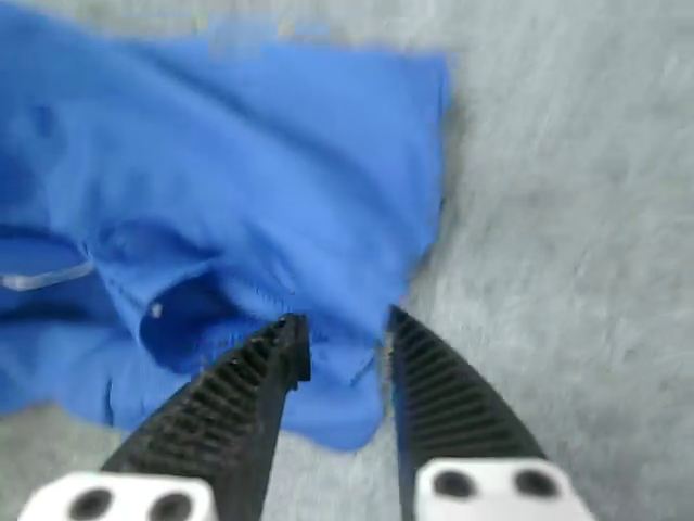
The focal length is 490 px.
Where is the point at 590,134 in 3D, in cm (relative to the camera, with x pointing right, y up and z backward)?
(10.3, 5.0, -20.4)

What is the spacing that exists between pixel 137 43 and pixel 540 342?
0.209m

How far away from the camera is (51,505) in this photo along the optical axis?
2.73 inches

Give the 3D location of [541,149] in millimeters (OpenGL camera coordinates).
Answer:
(83, 43, -205)

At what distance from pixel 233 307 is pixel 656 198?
180 millimetres

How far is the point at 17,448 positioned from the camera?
0.221m

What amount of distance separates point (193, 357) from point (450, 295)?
108 millimetres

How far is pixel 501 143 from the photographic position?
0.204m

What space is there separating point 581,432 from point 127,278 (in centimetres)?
20.3

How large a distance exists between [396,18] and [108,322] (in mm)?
164

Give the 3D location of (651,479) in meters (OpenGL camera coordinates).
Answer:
(0.144, -0.104, -0.227)

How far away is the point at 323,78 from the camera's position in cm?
19.8

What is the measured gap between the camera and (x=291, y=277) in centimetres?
18.1

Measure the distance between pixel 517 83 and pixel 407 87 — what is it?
4.7 cm

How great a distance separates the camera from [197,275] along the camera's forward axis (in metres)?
0.172

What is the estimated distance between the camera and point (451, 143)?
204 mm

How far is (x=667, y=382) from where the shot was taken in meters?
0.221

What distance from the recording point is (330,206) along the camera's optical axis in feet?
0.584
